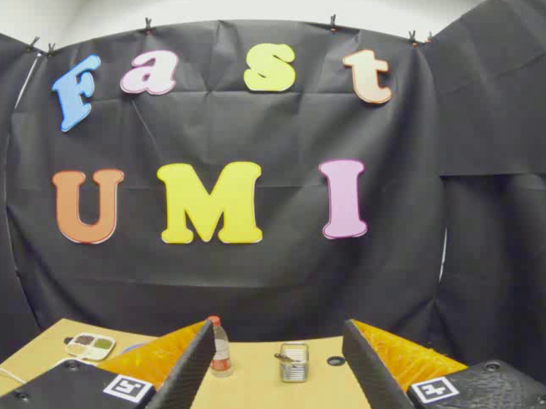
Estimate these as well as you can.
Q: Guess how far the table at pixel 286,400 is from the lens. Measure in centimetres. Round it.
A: about 48 cm
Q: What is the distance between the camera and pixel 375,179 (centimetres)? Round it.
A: about 91 cm
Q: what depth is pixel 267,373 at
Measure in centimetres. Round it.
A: about 61 cm
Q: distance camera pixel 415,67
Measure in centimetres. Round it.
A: about 89 cm
